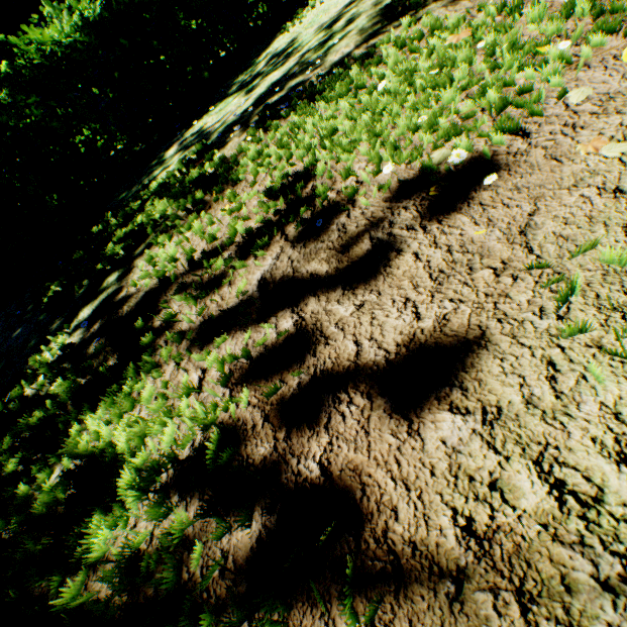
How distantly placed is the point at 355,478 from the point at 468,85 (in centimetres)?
233

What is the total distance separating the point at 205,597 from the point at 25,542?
1249mm

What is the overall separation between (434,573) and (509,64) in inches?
100

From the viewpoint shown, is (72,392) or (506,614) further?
(72,392)

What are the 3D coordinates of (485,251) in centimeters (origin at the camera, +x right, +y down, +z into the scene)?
(75, -27, 141)

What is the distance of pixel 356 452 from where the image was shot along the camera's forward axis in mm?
1243

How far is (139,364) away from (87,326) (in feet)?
4.21

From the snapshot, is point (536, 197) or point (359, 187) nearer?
point (536, 197)

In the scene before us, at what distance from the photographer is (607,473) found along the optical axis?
87cm

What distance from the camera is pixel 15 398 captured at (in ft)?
8.87

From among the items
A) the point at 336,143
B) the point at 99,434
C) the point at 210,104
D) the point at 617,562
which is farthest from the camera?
the point at 210,104

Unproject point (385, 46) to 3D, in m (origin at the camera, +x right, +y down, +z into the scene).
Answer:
(0.66, -2.47, 3.00)

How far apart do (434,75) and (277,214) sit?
1.50 meters

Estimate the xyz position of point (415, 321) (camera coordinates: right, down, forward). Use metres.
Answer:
(0.45, 0.04, 1.43)

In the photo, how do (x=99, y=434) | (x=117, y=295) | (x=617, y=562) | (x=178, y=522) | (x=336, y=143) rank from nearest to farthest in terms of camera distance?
(x=617, y=562) < (x=178, y=522) < (x=99, y=434) < (x=336, y=143) < (x=117, y=295)

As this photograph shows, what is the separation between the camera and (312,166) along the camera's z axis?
8.42 ft

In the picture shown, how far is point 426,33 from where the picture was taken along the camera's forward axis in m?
2.91

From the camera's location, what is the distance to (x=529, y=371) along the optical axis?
3.59ft

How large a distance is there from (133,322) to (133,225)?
192 cm

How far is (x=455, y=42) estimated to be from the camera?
2.25 m

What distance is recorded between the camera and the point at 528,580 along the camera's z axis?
0.84 metres

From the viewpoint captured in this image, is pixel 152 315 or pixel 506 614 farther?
pixel 152 315

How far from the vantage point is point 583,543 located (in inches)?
32.6
